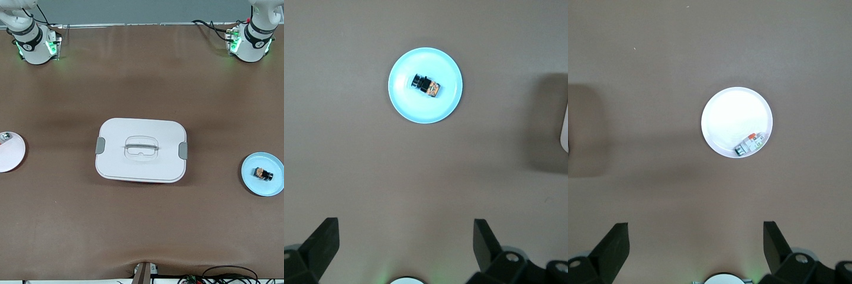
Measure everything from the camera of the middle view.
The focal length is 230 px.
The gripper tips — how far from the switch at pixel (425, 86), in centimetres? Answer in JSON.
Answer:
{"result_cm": 44.1}
